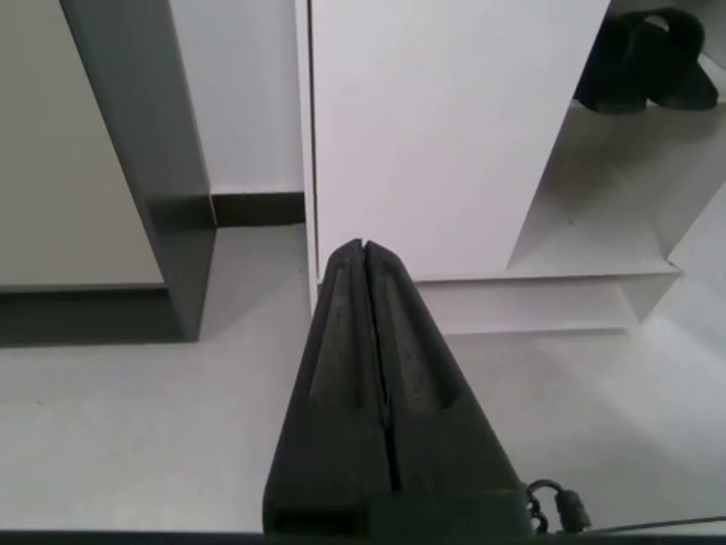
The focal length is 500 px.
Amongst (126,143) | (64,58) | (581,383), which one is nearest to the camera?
(64,58)

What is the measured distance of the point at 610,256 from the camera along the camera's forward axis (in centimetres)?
75.0

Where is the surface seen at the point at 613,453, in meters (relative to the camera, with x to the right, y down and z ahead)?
(0.344, 0.251, 0.709)

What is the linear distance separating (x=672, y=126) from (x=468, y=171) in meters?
0.380

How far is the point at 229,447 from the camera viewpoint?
0.677 meters

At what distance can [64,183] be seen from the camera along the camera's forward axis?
523mm

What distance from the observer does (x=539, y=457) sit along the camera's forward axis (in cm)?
69.7

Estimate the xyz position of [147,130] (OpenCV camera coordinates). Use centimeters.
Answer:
(-25.9, -17.0, 57.7)

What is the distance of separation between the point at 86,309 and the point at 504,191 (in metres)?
0.640

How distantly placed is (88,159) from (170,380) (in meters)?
0.369

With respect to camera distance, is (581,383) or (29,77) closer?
(29,77)

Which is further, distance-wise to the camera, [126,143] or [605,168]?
[605,168]

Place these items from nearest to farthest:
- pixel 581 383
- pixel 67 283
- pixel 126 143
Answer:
pixel 126 143
pixel 67 283
pixel 581 383

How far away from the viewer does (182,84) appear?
2.363ft

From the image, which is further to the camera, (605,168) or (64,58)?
(605,168)

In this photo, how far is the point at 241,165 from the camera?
2.874 feet

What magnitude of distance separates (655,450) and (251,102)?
78.5cm

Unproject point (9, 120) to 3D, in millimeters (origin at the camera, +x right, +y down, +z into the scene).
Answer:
(-347, -150, 461)

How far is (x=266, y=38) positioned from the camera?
71.8 centimetres

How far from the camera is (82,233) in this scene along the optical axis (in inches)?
22.82

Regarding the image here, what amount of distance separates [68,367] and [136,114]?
0.434 metres

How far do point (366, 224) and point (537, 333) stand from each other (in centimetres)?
39.4

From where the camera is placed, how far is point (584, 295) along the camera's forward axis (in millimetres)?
845
